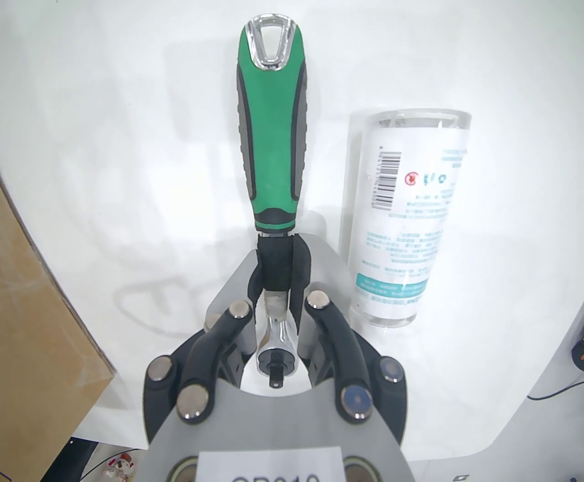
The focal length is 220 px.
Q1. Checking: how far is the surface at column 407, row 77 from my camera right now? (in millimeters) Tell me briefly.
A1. Estimated at 96 mm.

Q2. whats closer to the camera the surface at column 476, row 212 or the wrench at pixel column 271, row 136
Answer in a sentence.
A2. The wrench at pixel column 271, row 136 is nearer the lens.

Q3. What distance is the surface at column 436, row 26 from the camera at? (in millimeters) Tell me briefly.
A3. Roughly 87 mm from the viewpoint.

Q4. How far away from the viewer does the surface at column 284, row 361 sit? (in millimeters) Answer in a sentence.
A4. The depth is 123 mm.

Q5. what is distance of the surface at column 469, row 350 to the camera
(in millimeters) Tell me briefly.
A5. 159 mm from the camera.

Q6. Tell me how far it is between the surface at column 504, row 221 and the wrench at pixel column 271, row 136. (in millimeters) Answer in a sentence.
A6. It's about 138 mm.

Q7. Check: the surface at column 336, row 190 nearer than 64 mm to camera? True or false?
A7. false

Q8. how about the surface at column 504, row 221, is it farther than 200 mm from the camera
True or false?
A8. false

